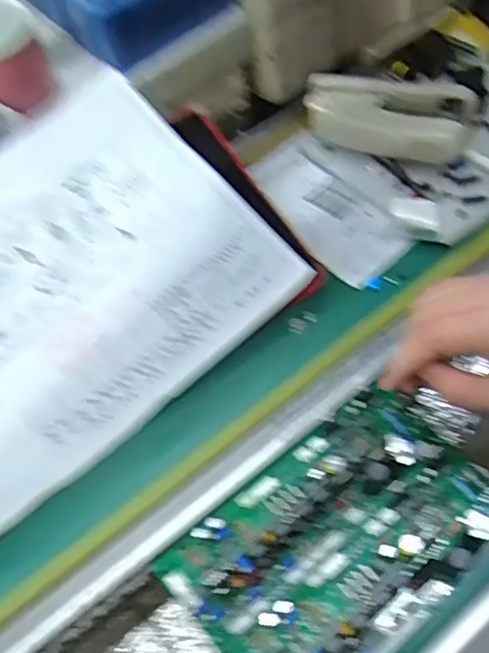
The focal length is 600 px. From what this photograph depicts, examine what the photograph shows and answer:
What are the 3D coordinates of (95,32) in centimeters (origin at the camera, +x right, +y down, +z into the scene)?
(-10.7, -21.4, 48.8)

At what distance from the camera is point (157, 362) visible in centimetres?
39.3

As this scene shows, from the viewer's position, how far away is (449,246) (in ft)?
1.350

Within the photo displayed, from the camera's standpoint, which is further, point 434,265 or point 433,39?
point 433,39

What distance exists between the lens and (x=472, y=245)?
416 millimetres

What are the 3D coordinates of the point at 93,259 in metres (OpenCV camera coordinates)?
(-0.099, -0.043, 0.424)

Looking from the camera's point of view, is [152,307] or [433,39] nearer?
[152,307]

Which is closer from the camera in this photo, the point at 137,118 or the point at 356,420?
the point at 356,420

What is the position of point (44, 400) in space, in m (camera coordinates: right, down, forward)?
(-0.123, 0.047, 0.389)

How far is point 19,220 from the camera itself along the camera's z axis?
43.1 cm

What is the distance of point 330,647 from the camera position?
10.76 inches

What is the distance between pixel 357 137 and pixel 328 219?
62 mm

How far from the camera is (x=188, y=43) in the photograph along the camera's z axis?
20.13 inches

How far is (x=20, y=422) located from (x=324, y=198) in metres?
0.264

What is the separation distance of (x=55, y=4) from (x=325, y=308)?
0.326 m

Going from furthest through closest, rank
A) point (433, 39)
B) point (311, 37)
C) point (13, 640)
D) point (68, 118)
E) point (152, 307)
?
point (311, 37) > point (433, 39) > point (68, 118) > point (152, 307) > point (13, 640)

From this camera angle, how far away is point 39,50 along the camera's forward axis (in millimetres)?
490

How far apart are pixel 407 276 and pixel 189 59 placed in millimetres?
256

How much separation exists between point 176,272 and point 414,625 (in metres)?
0.262

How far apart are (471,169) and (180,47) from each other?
0.246m

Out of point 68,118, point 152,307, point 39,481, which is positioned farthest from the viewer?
point 68,118

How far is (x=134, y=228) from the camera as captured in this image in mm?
428

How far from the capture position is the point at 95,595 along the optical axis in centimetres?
33.0
